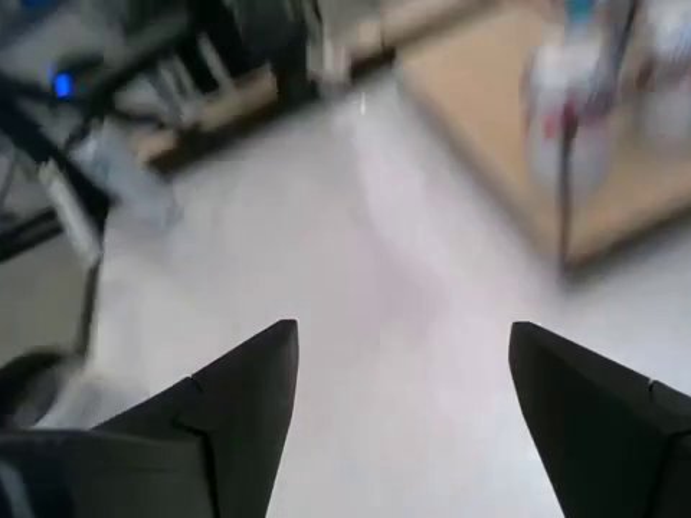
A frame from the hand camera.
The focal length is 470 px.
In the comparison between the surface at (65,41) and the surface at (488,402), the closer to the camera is the surface at (488,402).
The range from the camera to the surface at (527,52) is 54.3 cm.
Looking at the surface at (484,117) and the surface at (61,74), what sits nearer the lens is the surface at (484,117).
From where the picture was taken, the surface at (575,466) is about 7.8 cm away.
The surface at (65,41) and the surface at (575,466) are 128.4 cm apart.
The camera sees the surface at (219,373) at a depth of 7.6 cm.
